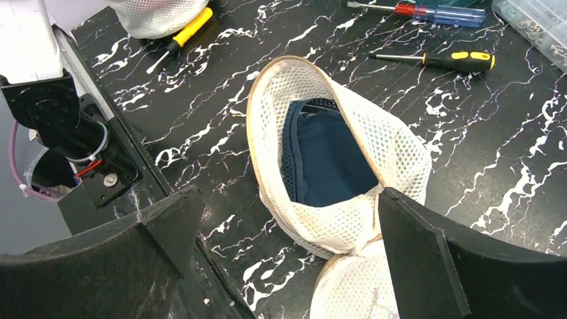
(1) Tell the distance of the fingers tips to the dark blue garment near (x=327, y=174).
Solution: 19.6 centimetres
